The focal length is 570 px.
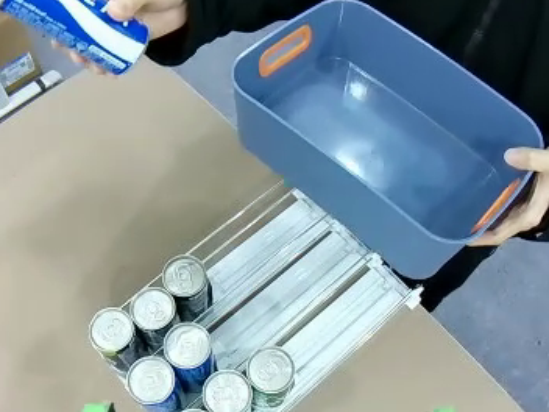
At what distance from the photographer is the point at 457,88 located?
1.863ft

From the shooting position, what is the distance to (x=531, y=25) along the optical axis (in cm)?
55.3

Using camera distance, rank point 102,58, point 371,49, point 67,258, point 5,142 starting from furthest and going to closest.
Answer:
1. point 5,142
2. point 67,258
3. point 371,49
4. point 102,58

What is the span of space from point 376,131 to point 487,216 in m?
0.176

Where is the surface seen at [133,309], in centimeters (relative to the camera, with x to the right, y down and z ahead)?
(-15.9, 11.5, 60.9)

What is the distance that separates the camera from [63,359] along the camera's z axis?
69.9 centimetres

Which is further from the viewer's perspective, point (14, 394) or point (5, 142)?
point (5, 142)

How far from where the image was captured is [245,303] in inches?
29.45

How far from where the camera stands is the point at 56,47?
2133 millimetres

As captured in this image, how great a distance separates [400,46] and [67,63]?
182.5cm

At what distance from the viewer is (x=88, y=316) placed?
0.730 metres

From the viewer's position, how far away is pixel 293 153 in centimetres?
54.4

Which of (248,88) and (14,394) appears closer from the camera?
(248,88)

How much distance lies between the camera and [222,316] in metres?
0.735

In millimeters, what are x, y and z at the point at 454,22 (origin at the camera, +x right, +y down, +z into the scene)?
(208, -216, 609)

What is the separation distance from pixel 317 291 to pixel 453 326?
110.1 cm

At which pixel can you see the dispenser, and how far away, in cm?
[298,258], 78.2 cm

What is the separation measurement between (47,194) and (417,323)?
1.909 feet
